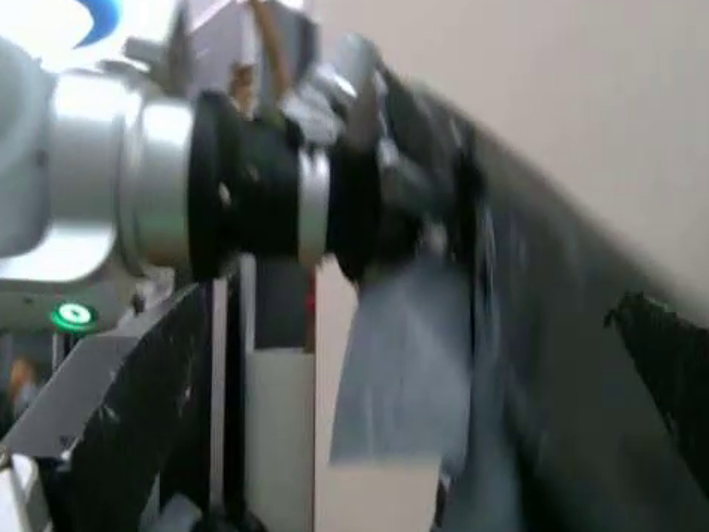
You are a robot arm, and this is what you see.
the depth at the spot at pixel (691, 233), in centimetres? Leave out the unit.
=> 43.5
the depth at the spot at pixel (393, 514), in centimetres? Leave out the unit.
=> 63.7
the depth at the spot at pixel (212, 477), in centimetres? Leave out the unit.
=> 107.6
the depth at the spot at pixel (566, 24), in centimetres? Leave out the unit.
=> 53.6
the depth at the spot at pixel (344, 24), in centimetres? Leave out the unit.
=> 77.9
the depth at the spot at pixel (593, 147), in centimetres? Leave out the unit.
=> 50.4
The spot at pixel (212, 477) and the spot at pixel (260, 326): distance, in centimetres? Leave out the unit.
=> 40.7
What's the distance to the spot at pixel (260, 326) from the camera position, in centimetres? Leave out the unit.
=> 141.4
